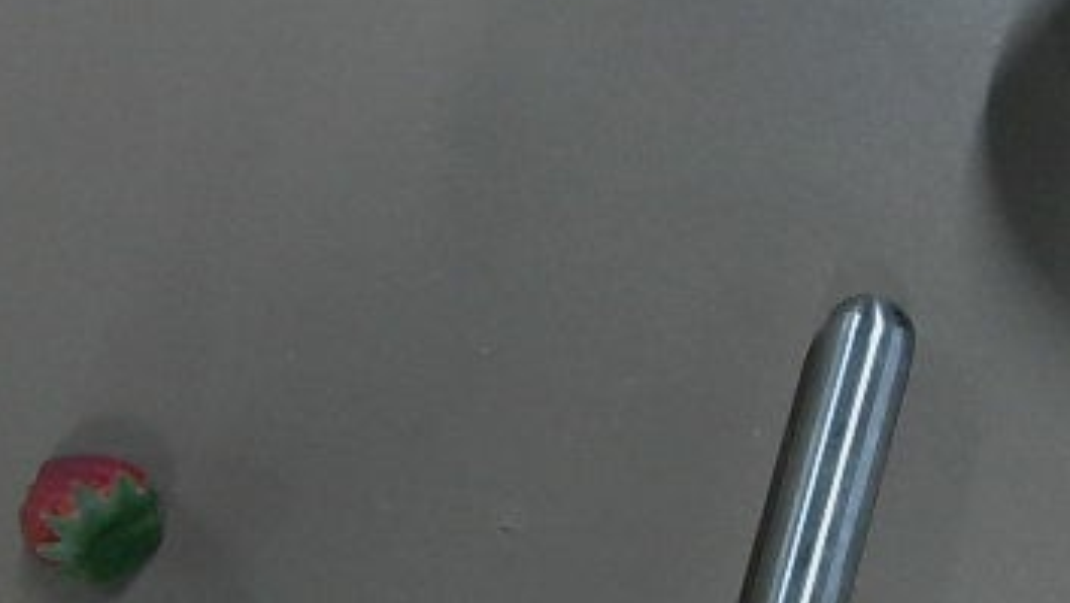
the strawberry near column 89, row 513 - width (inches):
1.3
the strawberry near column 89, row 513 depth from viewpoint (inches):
13.4
